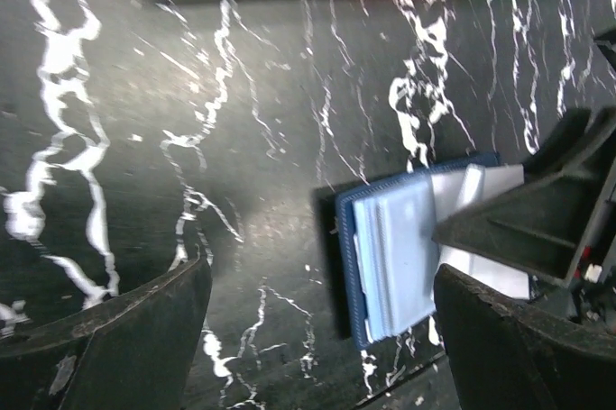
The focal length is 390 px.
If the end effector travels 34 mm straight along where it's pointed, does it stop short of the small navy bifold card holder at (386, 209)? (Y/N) Y.
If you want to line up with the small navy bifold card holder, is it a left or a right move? right
